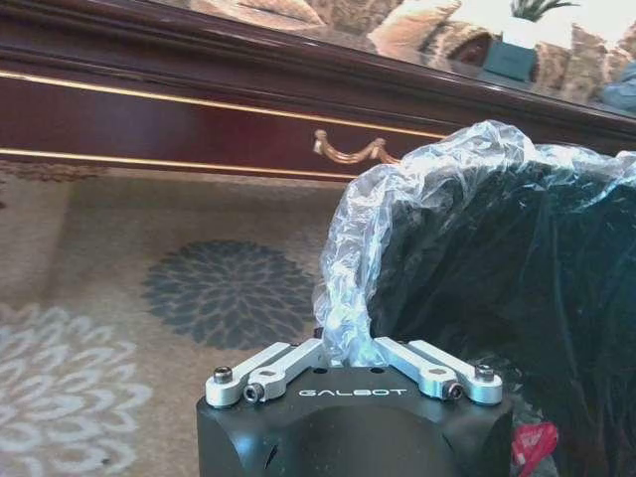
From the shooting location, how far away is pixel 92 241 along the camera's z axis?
2.858 ft

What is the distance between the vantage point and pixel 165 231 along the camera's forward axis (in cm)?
97.3

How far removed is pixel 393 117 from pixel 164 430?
23.18 inches

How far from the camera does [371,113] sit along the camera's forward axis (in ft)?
2.042

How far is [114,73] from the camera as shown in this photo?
1.525 ft

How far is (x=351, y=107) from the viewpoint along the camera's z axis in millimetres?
603

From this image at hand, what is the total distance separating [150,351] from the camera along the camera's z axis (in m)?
0.659

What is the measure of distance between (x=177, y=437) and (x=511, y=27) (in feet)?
4.362

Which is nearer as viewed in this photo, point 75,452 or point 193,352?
point 75,452

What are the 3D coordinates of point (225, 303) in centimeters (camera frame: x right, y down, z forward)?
(-19.3, 12.3, 80.3)

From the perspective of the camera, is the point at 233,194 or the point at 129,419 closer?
the point at 129,419

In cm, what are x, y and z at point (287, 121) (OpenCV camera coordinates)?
(-4.7, -18.1, 58.1)

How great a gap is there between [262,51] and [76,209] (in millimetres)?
729

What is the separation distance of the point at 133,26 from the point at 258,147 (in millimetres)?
220

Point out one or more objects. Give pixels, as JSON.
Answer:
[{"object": "trash bin", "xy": [497, 279]}]

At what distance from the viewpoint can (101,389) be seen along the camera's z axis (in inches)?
22.90

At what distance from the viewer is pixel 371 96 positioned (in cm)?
60.3

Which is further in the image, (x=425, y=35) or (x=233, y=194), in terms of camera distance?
(x=425, y=35)
